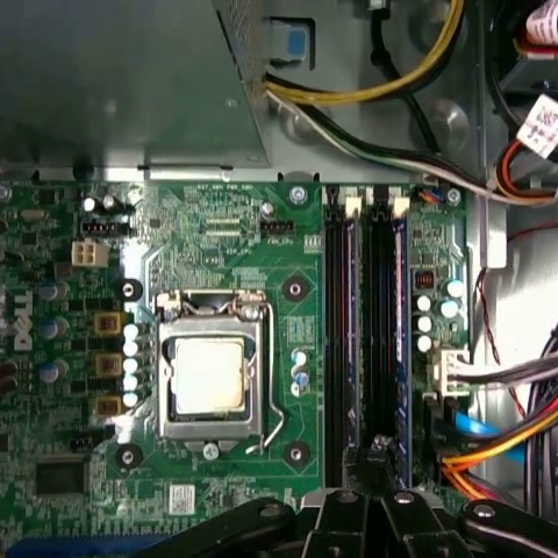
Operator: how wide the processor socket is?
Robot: 3.1 centimetres
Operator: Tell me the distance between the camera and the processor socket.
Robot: 20.3 centimetres
